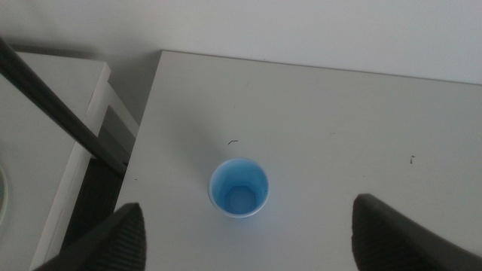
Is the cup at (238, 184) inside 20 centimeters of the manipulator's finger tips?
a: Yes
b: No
b
